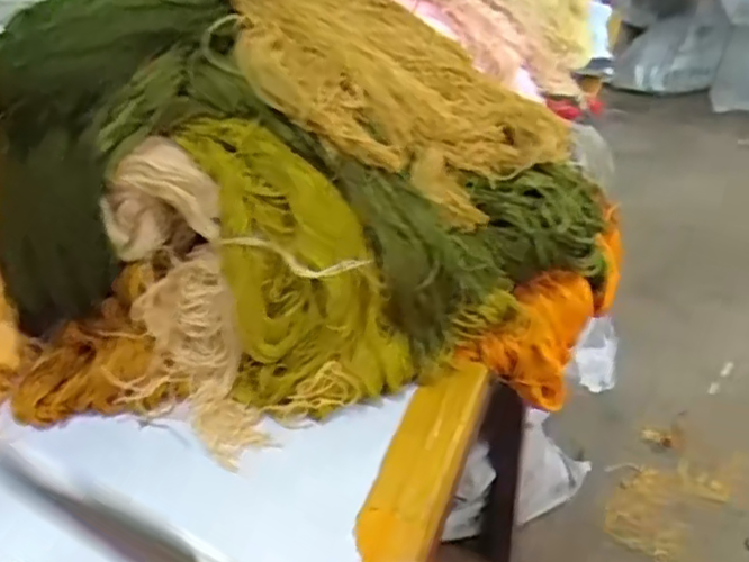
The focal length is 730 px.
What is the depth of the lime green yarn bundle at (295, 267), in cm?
51.5
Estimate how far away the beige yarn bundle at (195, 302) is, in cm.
51.5
